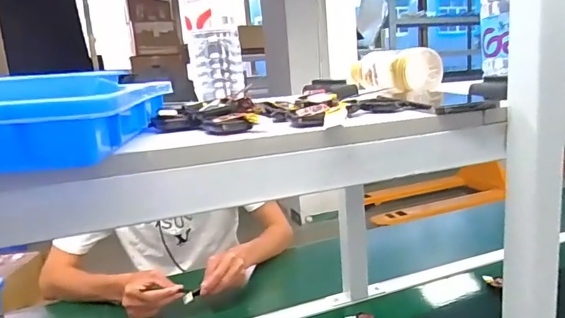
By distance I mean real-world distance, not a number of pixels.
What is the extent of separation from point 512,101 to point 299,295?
0.828 m

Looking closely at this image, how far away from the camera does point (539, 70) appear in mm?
408

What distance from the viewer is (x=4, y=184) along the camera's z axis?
34.4 cm

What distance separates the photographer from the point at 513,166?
0.448 m

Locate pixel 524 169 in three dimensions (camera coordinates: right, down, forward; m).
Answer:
(0.242, 0.011, 0.438)

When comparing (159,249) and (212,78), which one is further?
(159,249)

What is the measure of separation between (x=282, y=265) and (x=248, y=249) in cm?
17.7

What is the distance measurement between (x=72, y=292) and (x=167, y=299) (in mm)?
238

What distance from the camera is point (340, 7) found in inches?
31.47

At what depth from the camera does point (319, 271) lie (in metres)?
1.153

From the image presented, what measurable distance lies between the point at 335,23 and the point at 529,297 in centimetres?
54.7

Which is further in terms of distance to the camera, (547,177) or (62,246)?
(62,246)

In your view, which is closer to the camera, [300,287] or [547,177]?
[547,177]

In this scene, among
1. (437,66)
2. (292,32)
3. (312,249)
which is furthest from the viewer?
(292,32)

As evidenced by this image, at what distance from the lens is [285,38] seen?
2706 millimetres

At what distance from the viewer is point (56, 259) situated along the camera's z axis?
1.053m

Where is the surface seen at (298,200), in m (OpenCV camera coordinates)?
(0.103, 0.256, 2.833)

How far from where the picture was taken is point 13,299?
216.5cm

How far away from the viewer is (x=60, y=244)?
1.062m

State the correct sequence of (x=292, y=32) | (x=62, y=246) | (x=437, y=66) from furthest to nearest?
(x=292, y=32)
(x=62, y=246)
(x=437, y=66)

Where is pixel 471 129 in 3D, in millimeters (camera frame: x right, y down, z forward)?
(189, -30, 443)

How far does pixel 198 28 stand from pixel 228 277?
1.573 feet

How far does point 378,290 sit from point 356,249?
121mm
